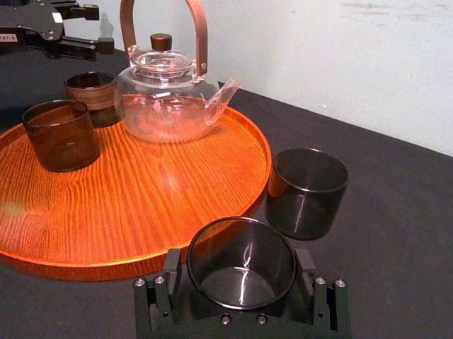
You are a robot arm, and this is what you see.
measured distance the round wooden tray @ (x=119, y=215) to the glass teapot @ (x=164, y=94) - 0.15 meters.
